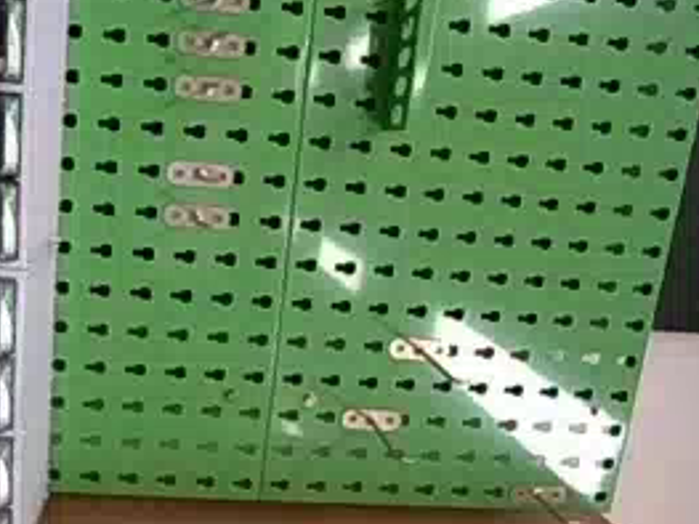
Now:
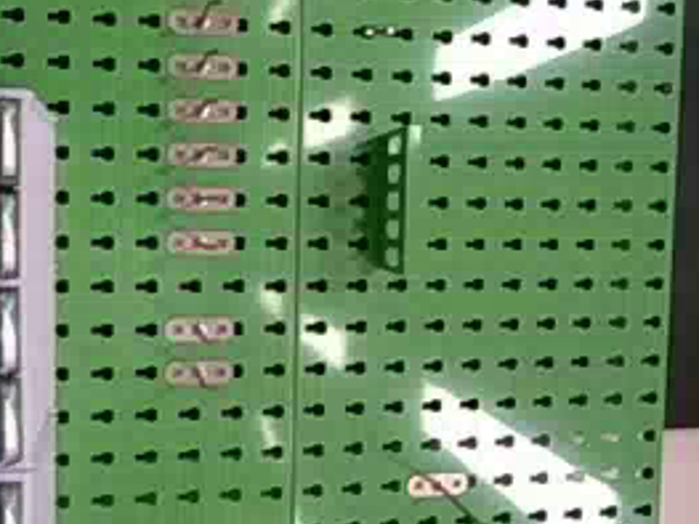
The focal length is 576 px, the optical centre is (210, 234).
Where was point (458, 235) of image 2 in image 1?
[469, 104]
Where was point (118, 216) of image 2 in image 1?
[128, 54]
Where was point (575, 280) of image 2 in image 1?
[585, 163]
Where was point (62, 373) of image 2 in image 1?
[65, 205]
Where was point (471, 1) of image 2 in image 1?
out of view
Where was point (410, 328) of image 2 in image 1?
[409, 194]
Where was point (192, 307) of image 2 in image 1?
[195, 152]
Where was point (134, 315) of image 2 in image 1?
[138, 154]
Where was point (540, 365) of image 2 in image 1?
[537, 245]
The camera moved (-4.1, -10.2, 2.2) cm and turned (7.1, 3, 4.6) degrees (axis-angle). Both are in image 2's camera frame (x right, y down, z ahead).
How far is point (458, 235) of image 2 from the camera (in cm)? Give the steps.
Same point in image 1: (469, 104)
Lens distortion: small
With the camera's turn undone = (469, 104) rotated by (-7.1, -3, -4.6) degrees = (421, 161)
Shift in y = 161 - 235 = -74 px
Pixels from centre = 161 - 234 = -73 px
Depth = (focal length * move down - pixels from centre * move ahead) / shift = (576 * (-10.2) - (-73) * 2.2) / (-74) = (-5875.2 - (-160.6)) / (-74) = -5714.6 / (-74) = 77.2 cm
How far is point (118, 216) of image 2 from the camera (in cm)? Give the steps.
Same point in image 1: (128, 54)
Lens distortion: small
With the camera's turn undone = (128, 54) rotated by (-7.1, -3, -4.6) degrees = (89, 137)
Shift in y = 137 - 216 = -79 px
Pixels from centre = 137 - 234 = -97 px
Depth = (focal length * move down - pixels from centre * move ahead) / shift = (576 * (-10.2) - (-97) * 2.2) / (-79) = (-5875.2 - (-213.4)) / (-79) = -5661.8 / (-79) = 71.7 cm
